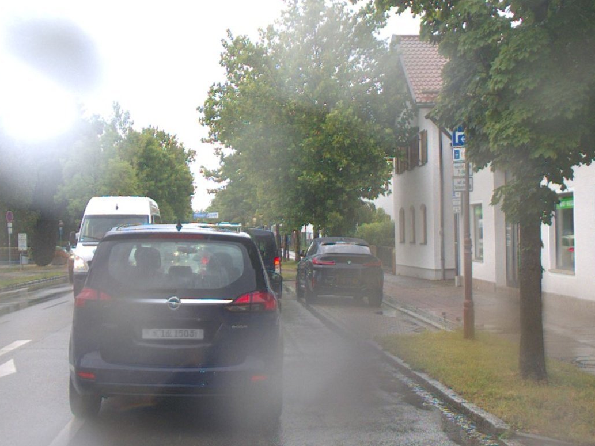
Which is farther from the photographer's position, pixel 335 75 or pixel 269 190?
pixel 269 190

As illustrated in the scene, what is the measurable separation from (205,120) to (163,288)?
2895 centimetres

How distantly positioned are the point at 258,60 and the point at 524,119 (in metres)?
27.6

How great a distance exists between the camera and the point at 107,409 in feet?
23.1

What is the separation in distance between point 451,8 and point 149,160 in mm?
59971

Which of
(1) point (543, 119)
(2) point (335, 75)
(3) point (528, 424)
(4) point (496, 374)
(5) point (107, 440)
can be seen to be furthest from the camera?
(2) point (335, 75)

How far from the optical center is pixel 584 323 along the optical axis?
17.6 meters

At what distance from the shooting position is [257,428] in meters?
7.38

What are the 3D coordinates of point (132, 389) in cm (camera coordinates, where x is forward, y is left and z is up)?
(697, 125, -120)

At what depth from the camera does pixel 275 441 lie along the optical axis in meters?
7.10

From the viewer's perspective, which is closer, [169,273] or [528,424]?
[169,273]

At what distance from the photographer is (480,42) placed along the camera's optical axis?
8.87m

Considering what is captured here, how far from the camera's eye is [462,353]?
12.2 meters

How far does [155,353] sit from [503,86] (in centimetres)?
396

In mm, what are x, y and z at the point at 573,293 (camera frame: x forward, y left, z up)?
(19682, -5716, -1403)

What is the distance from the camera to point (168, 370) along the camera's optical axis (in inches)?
278

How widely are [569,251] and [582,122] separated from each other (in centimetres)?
1261

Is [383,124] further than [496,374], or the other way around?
[383,124]

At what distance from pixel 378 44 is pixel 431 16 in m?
26.1

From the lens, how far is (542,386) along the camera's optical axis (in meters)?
9.37

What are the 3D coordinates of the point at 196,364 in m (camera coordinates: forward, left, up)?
(7.10, 0.78, -1.04)

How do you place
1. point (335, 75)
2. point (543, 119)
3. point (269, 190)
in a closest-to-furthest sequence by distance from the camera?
point (543, 119) → point (335, 75) → point (269, 190)

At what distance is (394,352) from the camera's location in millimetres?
12392
